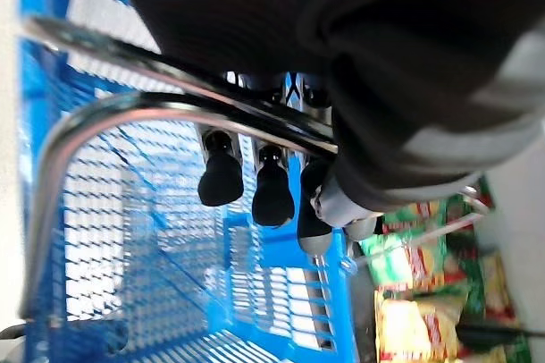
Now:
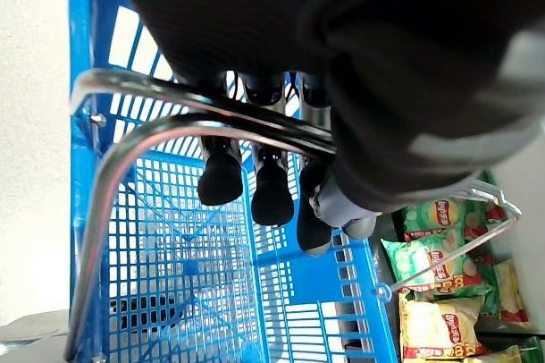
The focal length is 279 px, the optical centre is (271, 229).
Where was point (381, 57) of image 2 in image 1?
on the gripper
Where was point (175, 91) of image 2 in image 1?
moved
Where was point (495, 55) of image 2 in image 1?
on the gripper
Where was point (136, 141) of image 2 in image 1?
moved
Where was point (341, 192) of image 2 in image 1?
on the gripper
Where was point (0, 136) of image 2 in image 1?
out of view
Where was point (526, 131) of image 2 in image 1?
on the gripper
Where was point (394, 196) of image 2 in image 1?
on the gripper
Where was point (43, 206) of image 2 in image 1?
out of view
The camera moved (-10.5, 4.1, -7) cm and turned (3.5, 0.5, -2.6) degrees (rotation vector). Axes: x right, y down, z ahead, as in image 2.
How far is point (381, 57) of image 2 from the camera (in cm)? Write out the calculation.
In image 1: it moves with the camera, so can't triangulate
Estimated depth ≈ 5.0 cm
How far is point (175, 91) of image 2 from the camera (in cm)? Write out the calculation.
In image 1: it moved, so can't triangulate
Estimated depth ≈ 8.1 cm
